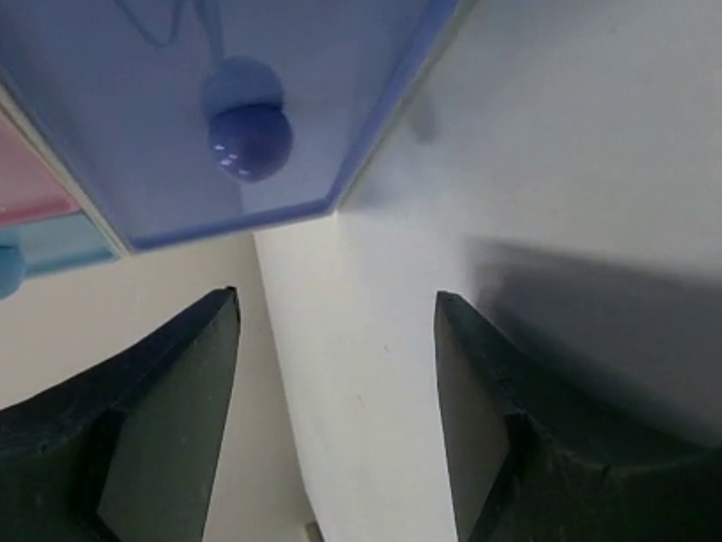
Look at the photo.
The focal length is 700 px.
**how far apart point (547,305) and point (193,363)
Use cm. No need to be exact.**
6 centimetres

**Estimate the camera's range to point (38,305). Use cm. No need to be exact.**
75 centimetres

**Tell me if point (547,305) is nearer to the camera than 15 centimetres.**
Yes

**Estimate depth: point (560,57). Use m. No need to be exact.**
0.10 metres

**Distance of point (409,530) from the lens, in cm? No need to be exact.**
27 centimetres

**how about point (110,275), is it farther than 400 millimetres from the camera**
Yes

